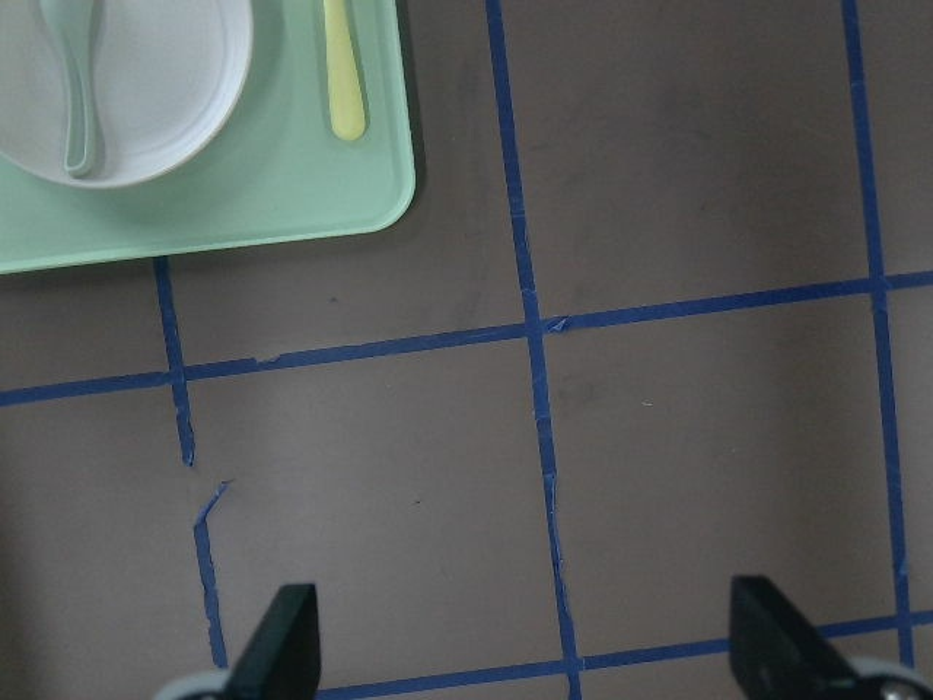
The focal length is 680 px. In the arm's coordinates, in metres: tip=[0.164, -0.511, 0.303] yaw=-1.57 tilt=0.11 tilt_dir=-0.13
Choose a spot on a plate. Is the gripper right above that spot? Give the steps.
Plate: at (169, 57)
Spot straight below the gripper: (485, 435)
Gap right in the picture ~ -0.203 m
Gap up in the picture ~ 0.257 m
Picture right, in the arm's axes = (cos(yaw), sin(yaw)) = (cos(-1.57), sin(-1.57)) = (0.001, -1.000)
Picture up, in the arm's axes = (-sin(yaw), cos(yaw)) = (1.000, 0.001)
Move = gap right * picture right + gap up * picture up = -0.203 * (0.001, -1.000) + 0.257 * (1.000, 0.001) = (0.257, 0.203) m
Target = tip + move = (0.164, -0.511) + (0.257, 0.203) = (0.421, -0.308) m
Distance to move = sqrt(0.257**2 + 0.203**2) = 0.328 m
Lined up (within 0.02 m)? 0.328 >= 0.02, so no
